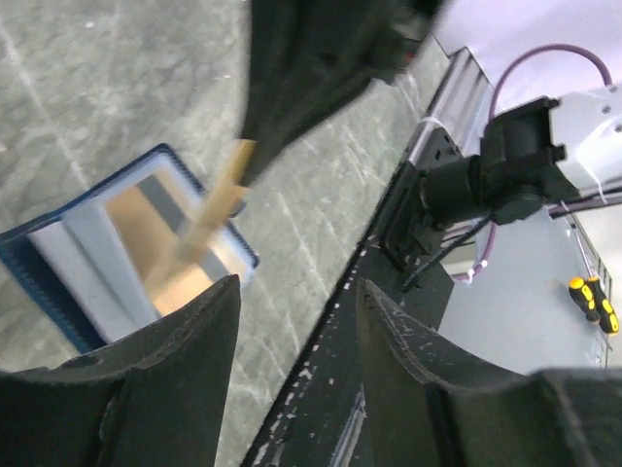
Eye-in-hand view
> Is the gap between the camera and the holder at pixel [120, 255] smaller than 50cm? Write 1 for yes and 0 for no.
1
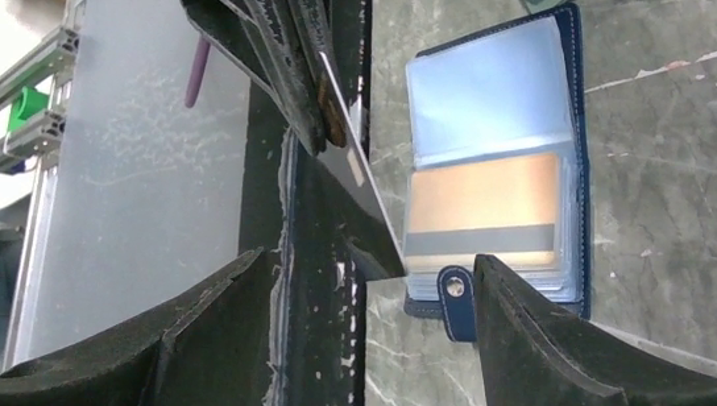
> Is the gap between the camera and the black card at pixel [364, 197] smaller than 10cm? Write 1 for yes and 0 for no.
0
